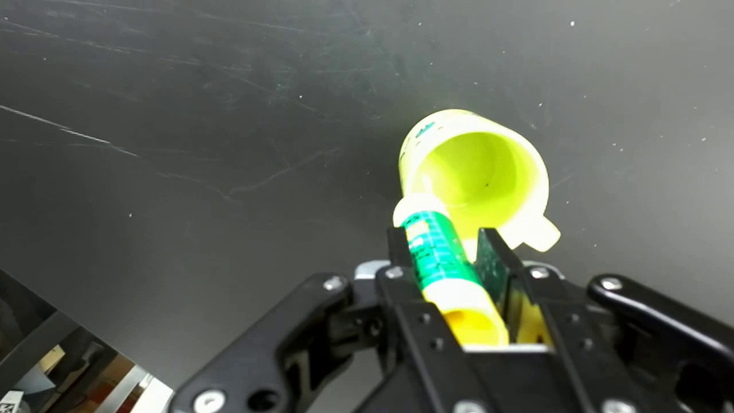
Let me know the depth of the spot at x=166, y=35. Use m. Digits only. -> 0.319
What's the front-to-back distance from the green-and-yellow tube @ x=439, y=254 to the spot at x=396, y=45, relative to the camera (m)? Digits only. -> 0.168
